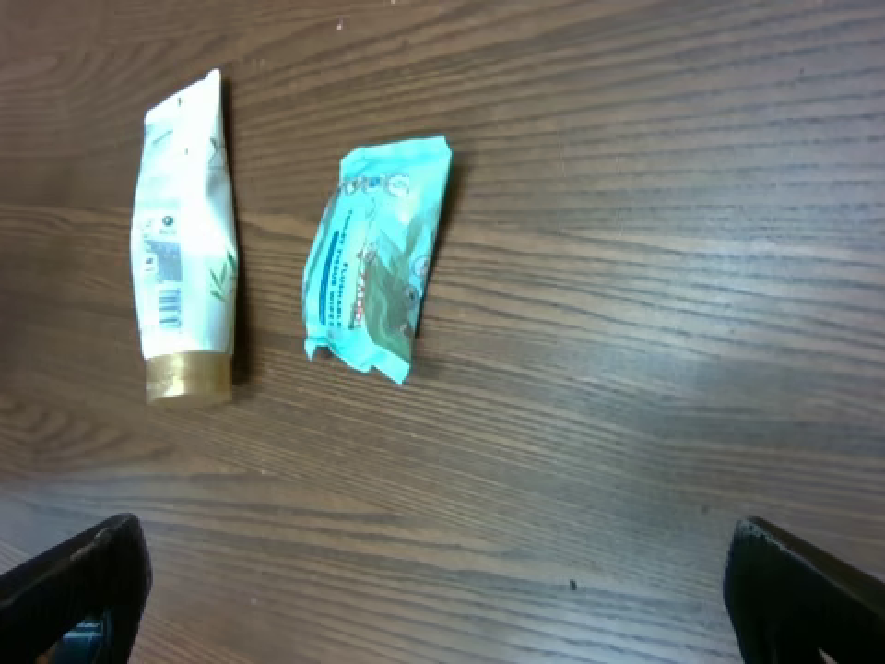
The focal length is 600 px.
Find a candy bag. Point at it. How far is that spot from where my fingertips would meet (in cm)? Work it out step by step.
Where the fingertips would meet: at (431, 548), depth ≈ 9.5 cm
Candy bag: at (367, 270), depth ≈ 29.5 cm
Ahead = object depth - fingertip depth = 29.5 - 9.5 = 20.0 cm
Right of the fingertips ≈ -3.2 cm
Down from the fingertips ≈ -6.4 cm
Total distance = √(ahead² + right² + down²) = √(20.0² + (-3.2)² + (-6.4)²) = 21.2 cm
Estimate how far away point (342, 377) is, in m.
0.353
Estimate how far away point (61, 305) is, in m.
0.470
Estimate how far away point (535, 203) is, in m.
0.304
